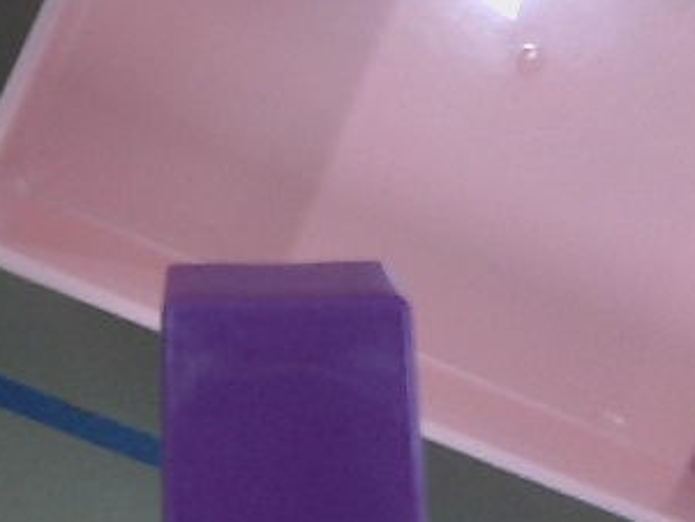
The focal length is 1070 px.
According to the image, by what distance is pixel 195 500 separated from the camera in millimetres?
126

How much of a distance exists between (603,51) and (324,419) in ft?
0.986

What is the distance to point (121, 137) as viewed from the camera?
350 mm

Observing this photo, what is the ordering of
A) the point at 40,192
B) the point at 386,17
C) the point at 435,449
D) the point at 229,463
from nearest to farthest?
1. the point at 229,463
2. the point at 40,192
3. the point at 386,17
4. the point at 435,449

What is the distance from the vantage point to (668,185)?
0.412 meters

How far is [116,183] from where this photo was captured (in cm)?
35.2

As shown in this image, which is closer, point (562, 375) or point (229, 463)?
point (229, 463)

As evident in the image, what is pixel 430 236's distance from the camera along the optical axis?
387 millimetres

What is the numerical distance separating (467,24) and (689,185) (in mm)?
106

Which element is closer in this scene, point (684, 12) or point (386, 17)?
point (386, 17)

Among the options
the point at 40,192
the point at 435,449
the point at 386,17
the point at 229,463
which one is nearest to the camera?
the point at 229,463

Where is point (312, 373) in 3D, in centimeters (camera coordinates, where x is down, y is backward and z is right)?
(1.3, -12.7, -0.4)

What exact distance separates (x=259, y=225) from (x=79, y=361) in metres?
0.077

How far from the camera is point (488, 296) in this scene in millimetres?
397

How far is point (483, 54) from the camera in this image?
15.09 inches

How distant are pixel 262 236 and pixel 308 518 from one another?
0.810 ft

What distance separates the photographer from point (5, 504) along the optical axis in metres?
0.357

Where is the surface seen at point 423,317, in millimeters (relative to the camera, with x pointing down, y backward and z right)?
(20, -391, 27)

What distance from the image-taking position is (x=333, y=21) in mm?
366

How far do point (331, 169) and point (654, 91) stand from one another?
124mm

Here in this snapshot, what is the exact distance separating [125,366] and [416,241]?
0.364 ft

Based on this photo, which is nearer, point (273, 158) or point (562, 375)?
point (273, 158)

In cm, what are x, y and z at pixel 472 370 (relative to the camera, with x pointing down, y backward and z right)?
(3.9, -40.0, 4.4)
